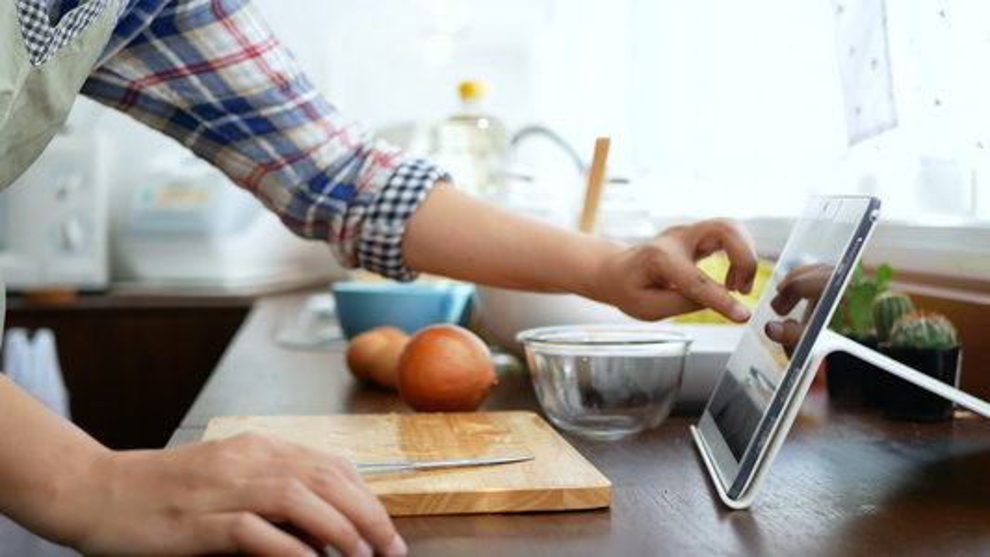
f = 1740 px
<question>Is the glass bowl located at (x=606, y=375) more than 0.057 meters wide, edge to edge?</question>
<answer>Yes.</answer>
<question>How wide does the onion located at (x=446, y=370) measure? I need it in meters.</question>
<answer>0.08 meters.</answer>
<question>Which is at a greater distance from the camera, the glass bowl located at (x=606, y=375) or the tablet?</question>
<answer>The glass bowl.</answer>
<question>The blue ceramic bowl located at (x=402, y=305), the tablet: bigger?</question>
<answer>The tablet.</answer>
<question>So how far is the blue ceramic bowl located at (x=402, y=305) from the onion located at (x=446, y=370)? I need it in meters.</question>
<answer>0.44 meters.</answer>
